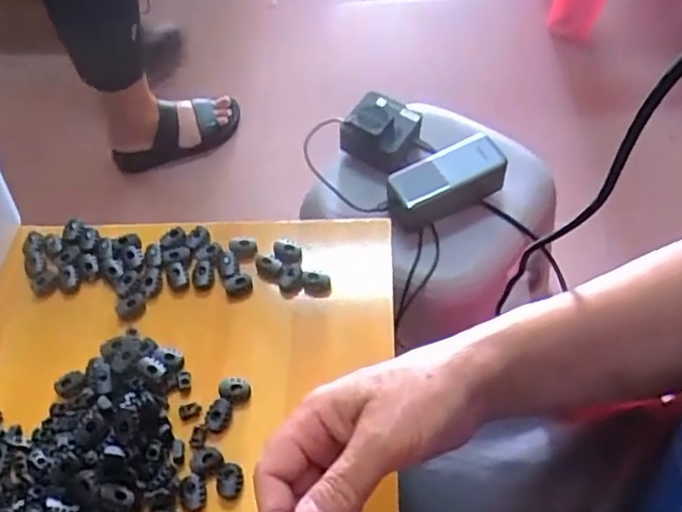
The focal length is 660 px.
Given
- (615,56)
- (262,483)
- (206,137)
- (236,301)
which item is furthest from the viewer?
(615,56)

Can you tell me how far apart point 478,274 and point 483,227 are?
6.0 centimetres

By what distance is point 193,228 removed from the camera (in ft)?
1.72

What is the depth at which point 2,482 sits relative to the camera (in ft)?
1.40

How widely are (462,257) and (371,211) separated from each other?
117 millimetres

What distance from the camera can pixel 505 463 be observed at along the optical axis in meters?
0.48

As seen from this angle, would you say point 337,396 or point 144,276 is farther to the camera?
point 144,276

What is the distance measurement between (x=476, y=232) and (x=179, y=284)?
0.39 m

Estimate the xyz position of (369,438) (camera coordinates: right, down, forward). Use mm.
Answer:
(14, 89, 325)

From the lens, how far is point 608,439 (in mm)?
461

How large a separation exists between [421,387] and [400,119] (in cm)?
52.4

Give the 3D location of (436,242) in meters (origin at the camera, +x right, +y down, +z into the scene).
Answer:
(0.108, -0.015, 0.761)

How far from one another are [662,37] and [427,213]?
4.302 feet

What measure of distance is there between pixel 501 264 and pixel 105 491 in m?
0.50

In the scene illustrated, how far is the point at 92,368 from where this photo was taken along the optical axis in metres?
0.47

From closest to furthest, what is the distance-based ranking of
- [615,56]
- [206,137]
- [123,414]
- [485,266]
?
[123,414], [485,266], [206,137], [615,56]

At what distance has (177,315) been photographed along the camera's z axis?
19.44 inches

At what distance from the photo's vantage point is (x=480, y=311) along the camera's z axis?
2.359 feet

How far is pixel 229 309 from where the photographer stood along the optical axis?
1.634ft

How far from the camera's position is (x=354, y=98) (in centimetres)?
224.4

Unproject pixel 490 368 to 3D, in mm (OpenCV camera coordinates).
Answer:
(79, 60, 360)

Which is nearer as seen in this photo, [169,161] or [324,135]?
[324,135]
